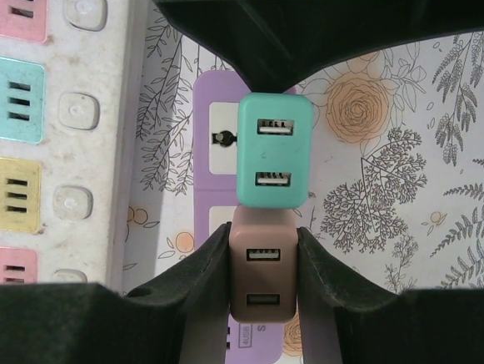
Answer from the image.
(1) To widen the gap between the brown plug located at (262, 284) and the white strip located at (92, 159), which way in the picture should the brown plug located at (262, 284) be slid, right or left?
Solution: right
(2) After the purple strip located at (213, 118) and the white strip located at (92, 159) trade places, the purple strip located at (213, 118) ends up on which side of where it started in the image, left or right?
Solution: left
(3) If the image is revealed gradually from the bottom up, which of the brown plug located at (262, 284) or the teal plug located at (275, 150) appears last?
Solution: the teal plug
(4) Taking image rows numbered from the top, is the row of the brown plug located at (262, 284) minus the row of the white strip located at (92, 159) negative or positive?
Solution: positive
